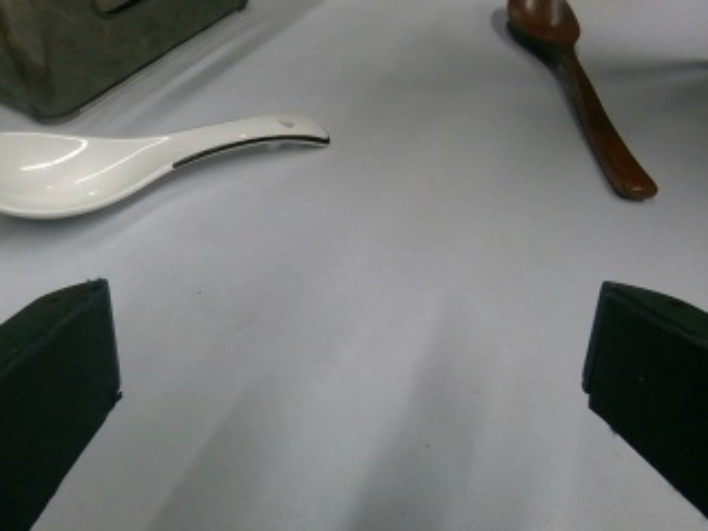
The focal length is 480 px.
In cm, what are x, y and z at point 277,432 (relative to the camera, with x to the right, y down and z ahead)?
(-2.1, 4.5, 12.8)

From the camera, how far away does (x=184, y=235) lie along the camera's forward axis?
163 mm

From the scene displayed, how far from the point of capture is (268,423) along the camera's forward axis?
129 millimetres

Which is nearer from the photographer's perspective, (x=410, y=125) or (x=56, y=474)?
(x=56, y=474)

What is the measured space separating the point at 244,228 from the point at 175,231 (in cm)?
2.4

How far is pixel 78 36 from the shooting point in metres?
0.174

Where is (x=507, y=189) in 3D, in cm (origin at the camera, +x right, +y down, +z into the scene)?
(6.4, -3.2, 20.9)

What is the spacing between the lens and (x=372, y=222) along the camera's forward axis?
0.600 ft

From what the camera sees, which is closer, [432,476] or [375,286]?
[432,476]

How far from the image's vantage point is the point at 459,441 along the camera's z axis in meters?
0.136

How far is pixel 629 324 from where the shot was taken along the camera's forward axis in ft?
0.247

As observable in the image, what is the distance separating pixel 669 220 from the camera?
21.3cm

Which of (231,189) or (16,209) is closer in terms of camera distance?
(16,209)

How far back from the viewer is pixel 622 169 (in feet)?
0.711

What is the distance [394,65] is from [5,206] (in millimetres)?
198

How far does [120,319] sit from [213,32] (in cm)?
18.0

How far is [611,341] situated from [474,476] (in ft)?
0.227

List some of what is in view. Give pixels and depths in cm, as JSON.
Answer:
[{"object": "white spoon", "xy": [94, 167], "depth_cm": 16.2}]
